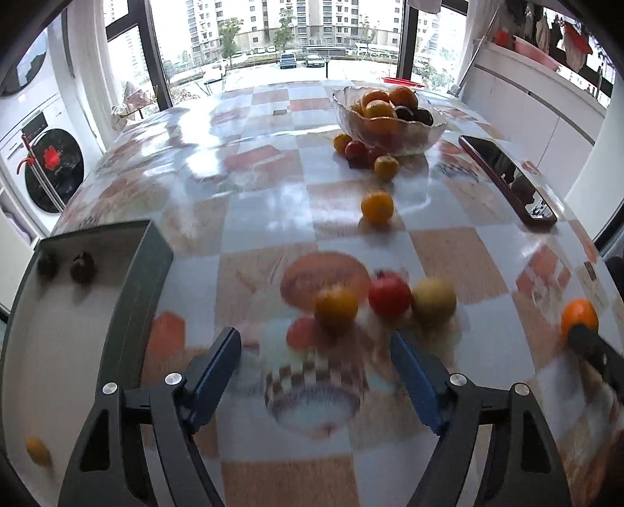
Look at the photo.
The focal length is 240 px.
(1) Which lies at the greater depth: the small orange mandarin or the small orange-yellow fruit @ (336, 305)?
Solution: the small orange mandarin
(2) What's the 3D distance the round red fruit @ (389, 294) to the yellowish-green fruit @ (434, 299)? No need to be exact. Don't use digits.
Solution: twenty-four millimetres
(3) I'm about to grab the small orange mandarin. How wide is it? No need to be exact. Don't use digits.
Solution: twenty-three millimetres
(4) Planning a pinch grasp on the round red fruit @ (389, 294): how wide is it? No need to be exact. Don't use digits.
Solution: twenty-two millimetres
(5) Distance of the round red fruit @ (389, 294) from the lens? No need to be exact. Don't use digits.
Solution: one hundred sixteen millimetres
